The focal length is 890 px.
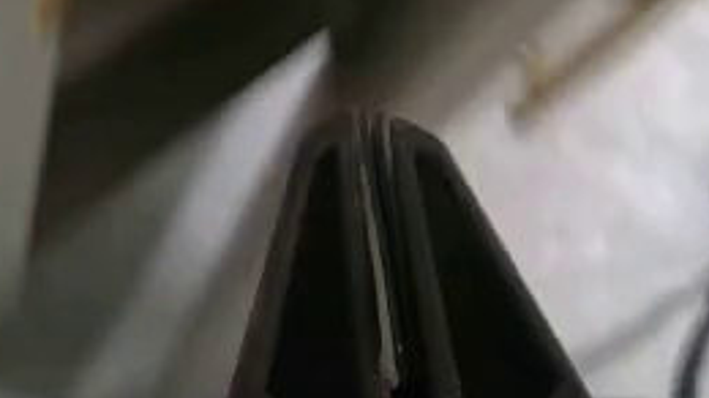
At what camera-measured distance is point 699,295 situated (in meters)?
1.080

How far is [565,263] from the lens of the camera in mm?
996

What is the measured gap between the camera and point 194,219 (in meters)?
0.852

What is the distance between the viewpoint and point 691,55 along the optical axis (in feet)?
4.028

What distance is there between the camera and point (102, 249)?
0.801 metres

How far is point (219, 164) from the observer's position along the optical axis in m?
0.890

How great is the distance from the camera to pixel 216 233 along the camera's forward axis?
0.857 m

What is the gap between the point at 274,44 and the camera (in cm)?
81.6

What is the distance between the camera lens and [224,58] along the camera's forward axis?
0.786 meters
